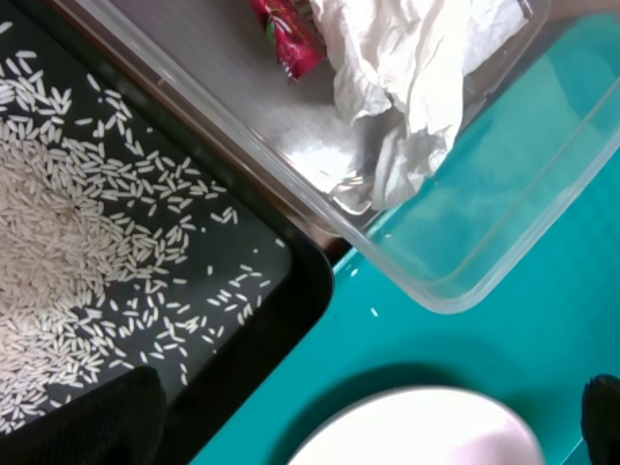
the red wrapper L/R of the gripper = Left.
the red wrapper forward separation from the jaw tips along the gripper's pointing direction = 108 millimetres.
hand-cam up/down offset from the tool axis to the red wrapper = 68 millimetres up.
